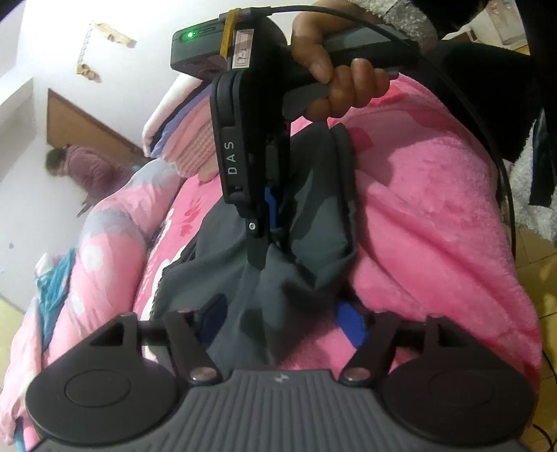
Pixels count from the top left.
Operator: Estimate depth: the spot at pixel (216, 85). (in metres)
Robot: 0.12 metres
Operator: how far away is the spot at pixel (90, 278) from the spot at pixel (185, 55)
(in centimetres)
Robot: 69 centimetres
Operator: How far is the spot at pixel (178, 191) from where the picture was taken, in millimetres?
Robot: 988 millimetres
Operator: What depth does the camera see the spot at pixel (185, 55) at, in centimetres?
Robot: 14 centimetres
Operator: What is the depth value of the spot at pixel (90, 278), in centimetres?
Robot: 58 centimetres
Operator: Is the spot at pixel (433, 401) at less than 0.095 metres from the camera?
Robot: yes
